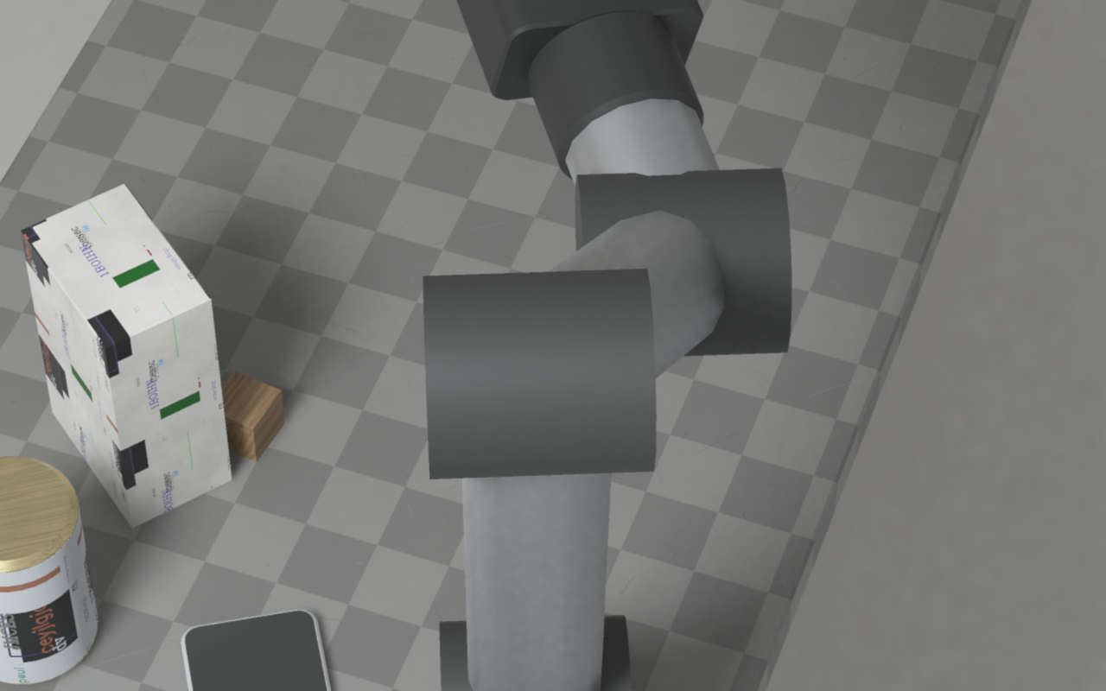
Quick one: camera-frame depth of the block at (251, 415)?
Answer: 6.5 feet
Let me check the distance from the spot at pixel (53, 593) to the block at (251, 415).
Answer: 0.6 feet
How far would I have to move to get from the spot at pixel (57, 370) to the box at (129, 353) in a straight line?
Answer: 0.4 feet
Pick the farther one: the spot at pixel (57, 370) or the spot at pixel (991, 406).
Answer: the spot at pixel (991, 406)
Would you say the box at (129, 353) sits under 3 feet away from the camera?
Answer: no
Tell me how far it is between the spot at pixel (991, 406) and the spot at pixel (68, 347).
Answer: 4.0 feet
